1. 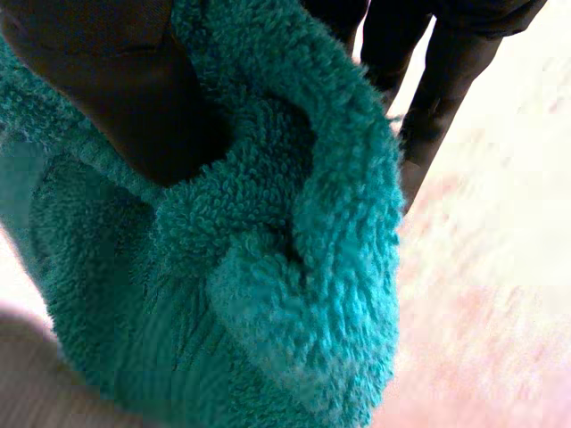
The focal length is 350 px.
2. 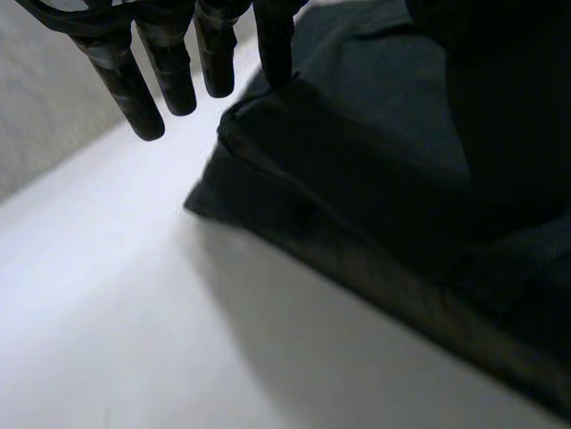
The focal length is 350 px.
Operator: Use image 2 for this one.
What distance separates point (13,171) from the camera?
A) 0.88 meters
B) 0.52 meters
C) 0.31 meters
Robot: B
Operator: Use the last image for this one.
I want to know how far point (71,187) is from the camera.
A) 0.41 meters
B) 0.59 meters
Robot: A
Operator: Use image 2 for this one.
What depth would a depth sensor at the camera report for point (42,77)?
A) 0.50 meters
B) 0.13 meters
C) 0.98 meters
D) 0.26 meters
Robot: A
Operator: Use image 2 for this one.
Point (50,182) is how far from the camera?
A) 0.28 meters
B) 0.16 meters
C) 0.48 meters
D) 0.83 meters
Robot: C
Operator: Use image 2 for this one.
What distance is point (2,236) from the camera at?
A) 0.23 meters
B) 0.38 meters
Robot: B
